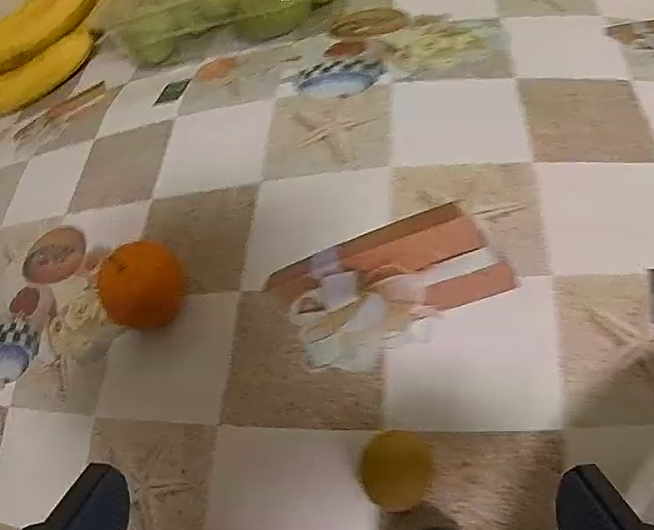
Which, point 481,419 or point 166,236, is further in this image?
point 166,236

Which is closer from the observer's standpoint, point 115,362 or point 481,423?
point 481,423

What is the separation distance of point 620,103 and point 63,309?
31.5cm

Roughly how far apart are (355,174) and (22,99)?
0.334 m

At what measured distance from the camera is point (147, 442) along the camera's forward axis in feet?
0.683

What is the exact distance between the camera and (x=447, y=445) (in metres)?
0.177

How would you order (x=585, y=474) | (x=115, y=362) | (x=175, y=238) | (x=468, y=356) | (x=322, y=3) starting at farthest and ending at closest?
(x=322, y=3), (x=175, y=238), (x=115, y=362), (x=468, y=356), (x=585, y=474)

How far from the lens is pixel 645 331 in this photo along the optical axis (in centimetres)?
17.6

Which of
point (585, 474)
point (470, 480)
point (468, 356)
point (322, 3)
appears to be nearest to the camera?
point (585, 474)

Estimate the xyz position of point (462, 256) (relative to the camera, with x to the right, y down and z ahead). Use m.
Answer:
(0.056, -0.004, 0.214)

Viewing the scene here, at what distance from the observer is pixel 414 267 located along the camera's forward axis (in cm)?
21.7

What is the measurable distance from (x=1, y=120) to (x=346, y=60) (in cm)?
33.4

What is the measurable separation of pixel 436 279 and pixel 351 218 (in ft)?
0.166

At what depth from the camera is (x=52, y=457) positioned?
217 mm

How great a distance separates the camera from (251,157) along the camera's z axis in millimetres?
277

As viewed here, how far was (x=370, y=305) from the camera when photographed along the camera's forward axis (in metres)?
0.214

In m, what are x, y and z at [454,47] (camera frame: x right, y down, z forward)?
(0.073, -0.128, 0.284)

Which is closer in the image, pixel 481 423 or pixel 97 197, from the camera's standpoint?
pixel 481 423

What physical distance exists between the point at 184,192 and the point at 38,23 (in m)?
0.253

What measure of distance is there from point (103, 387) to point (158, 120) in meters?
0.177

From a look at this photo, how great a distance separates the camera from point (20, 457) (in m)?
0.222

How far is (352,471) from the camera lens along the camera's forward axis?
0.592 ft

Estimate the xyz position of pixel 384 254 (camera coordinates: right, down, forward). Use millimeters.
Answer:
(24, -5, 224)
